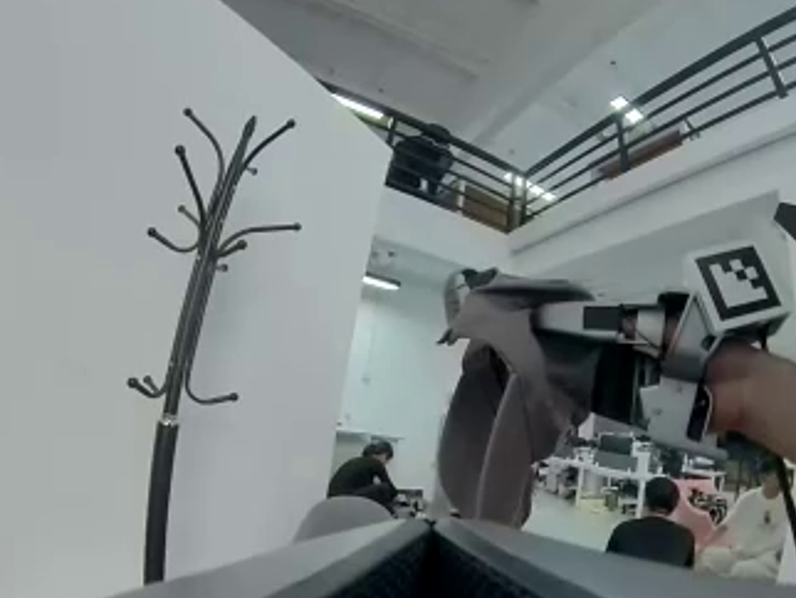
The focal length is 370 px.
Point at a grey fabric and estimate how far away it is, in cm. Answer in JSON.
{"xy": [522, 391], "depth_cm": 28.0}
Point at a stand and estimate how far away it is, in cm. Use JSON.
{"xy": [208, 245], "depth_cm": 79.0}
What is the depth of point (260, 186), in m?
1.13
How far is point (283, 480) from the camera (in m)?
1.01
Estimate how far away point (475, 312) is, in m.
0.31
